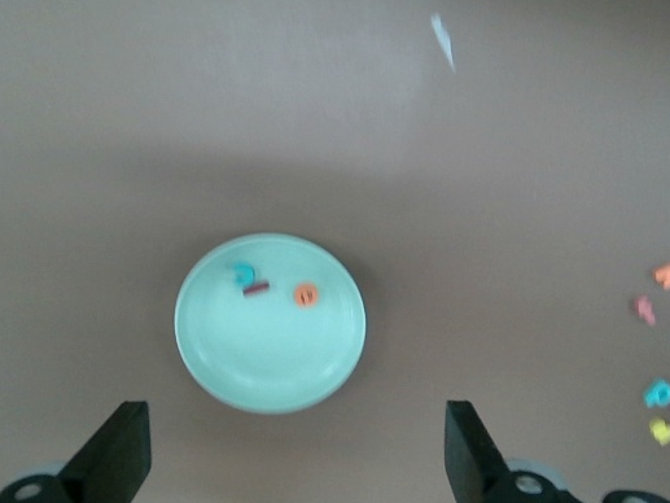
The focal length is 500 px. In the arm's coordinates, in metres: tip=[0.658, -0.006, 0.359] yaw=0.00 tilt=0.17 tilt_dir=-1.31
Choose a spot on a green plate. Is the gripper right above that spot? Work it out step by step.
Green plate: at (271, 353)
Going straight down, the gripper lands at: (304, 193)
Offset right in the picture ≈ -0.040 m
Offset up in the picture ≈ -0.176 m
Picture right, in the arm's axes = (cos(yaw), sin(yaw)) = (cos(0.00), sin(0.00)) = (1.000, 0.000)
Picture up, in the arm's axes = (-sin(yaw), cos(yaw)) = (0.000, 1.000)
Move = offset right × picture right + offset up × picture up = -0.040 × (1.000, 0.000) + (-0.176) × (0.000, 1.000) = (-0.040, -0.176) m
New position = tip + move = (0.658, -0.006) + (-0.040, -0.176) = (0.618, -0.182) m
Distance to move = √((-0.040)² + (-0.176)²) = 0.180 m
Lined up (within 0.02 m)? 0.180 ≥ 0.02, so no
